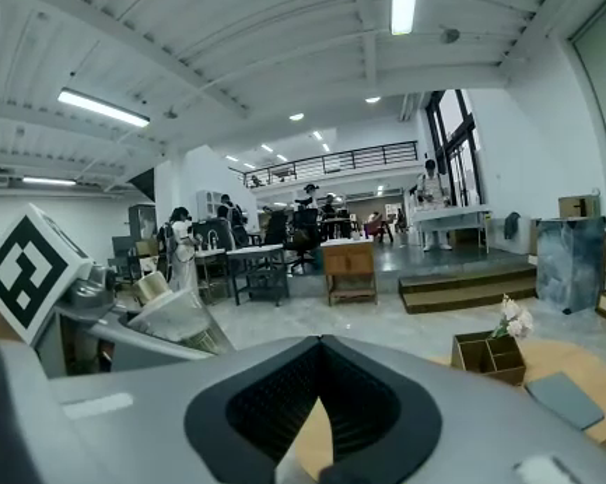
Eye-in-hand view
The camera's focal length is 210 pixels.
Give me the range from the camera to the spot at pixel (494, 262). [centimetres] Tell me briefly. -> The depth of the spot at pixel (494, 262) is 192 centimetres.
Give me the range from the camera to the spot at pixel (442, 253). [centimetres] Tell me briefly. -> The depth of the spot at pixel (442, 253) is 278 centimetres.
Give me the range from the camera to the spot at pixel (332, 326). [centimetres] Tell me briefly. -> The depth of the spot at pixel (332, 326) is 189 centimetres.
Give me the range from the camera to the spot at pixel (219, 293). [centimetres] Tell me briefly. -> The depth of the spot at pixel (219, 293) is 334 centimetres.
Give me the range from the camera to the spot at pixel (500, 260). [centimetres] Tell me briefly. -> The depth of the spot at pixel (500, 260) is 190 centimetres.
